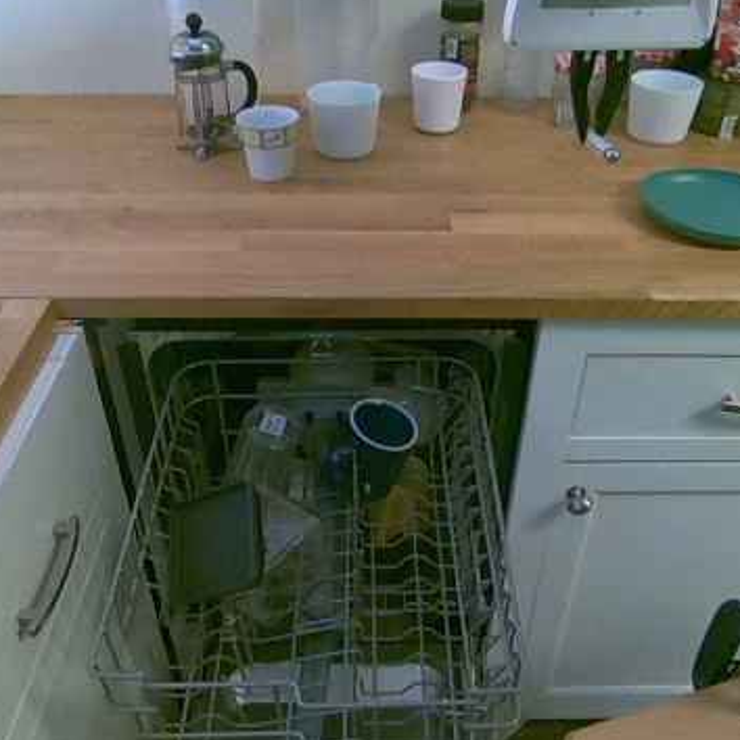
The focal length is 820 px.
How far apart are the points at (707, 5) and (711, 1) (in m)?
0.005
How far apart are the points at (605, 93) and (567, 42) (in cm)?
7.1
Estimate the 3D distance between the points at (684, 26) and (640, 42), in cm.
4.2
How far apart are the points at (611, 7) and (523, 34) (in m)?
0.08
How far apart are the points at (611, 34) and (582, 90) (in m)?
0.06
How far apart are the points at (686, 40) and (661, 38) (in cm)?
2.5
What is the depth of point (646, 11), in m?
0.78
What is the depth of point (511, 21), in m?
0.79
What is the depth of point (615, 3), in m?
0.78
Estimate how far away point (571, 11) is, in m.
0.78
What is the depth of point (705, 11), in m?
0.78
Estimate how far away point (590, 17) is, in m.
0.79
